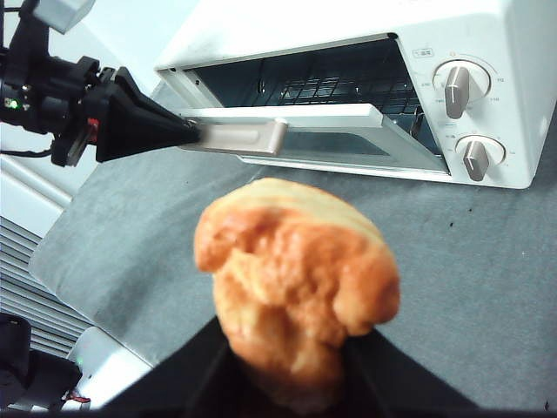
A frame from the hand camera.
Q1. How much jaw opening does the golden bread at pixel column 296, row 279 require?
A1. 4.1 cm

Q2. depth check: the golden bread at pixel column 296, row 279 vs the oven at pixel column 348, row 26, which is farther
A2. The oven

